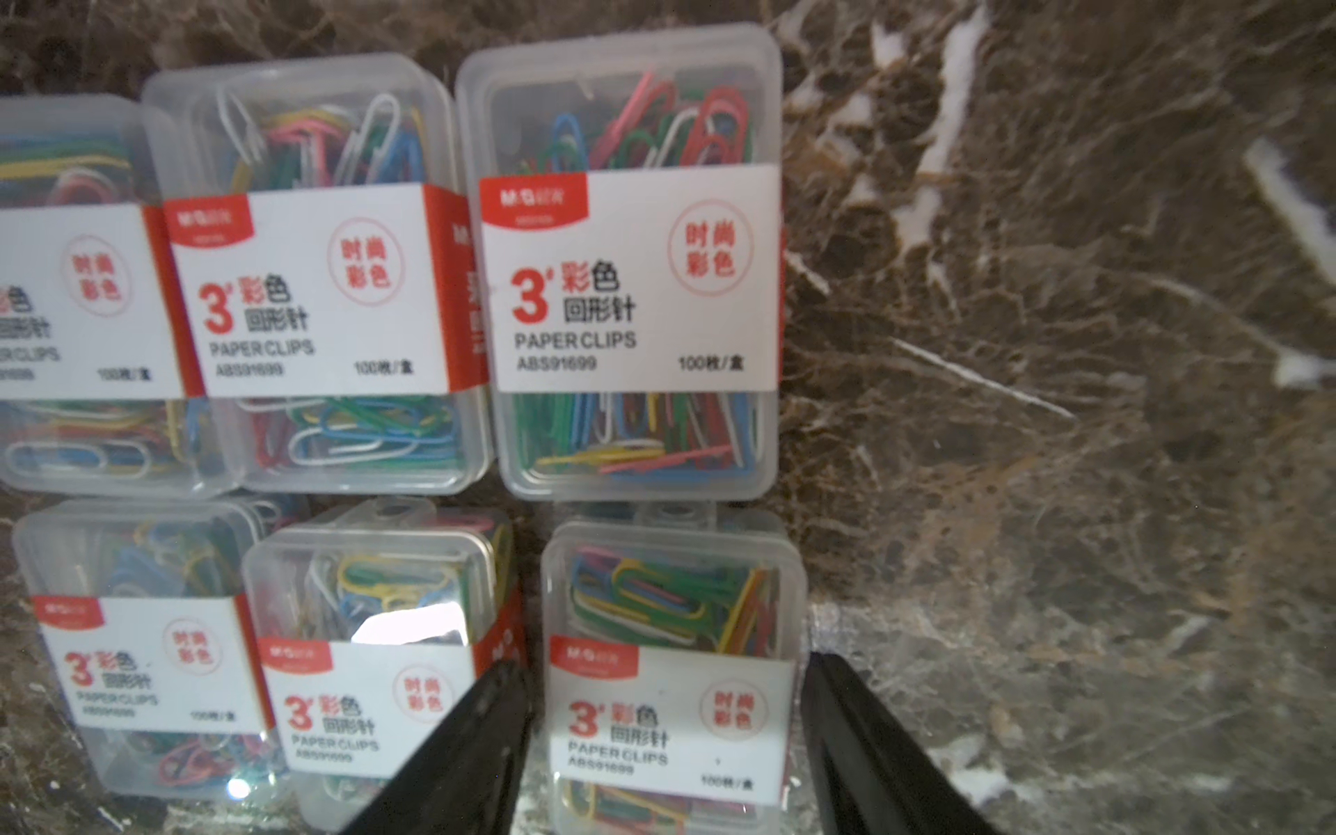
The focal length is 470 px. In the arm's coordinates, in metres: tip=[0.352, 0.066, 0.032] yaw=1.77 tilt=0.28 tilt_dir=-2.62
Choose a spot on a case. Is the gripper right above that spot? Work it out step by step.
Case: at (313, 123)
Going straight down, the gripper lands at: (668, 681)
Error right in the picture ≈ -0.060 m
Error up in the picture ≈ 0.097 m
Picture right, in the arm's axes = (cos(yaw), sin(yaw)) = (cos(1.77), sin(1.77)) = (-0.198, 0.980)
Picture up, in the arm's axes = (-sin(yaw), cos(yaw)) = (-0.980, -0.198)
Move = error right · picture right + error up · picture up = -0.060 · (-0.198, 0.980) + 0.097 · (-0.980, -0.198) = (-0.083, -0.078) m
Target = tip + move = (0.352, 0.066) + (-0.083, -0.078) = (0.269, -0.012) m
Distance to move = √((-0.083)² + (-0.078)²) = 0.114 m
Lined up (within 0.02 m)? 0.114 ≥ 0.02, so no
